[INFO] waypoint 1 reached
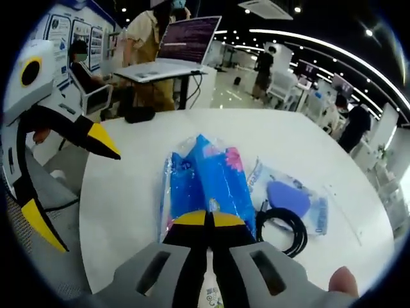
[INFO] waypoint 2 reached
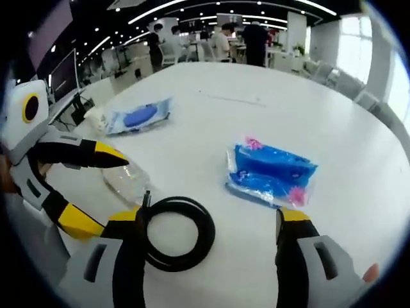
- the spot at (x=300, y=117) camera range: 30.9 cm.
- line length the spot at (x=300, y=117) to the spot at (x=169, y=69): 86.4 cm.
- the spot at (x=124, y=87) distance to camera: 329.3 cm.
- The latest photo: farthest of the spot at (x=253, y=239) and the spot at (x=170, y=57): The spot at (x=170, y=57).
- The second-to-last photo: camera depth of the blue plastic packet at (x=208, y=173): 14.6 cm.
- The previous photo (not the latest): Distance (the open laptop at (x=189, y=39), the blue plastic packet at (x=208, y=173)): 56.0 cm.
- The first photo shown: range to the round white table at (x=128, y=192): 19.7 cm.
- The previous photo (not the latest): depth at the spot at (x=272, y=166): 31.3 cm.
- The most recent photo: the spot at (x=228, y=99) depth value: 38.3 cm.
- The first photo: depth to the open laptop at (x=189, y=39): 41.3 cm.
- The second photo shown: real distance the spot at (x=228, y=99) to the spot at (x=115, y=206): 39.0 cm.
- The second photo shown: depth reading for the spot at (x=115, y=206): 17.4 cm.
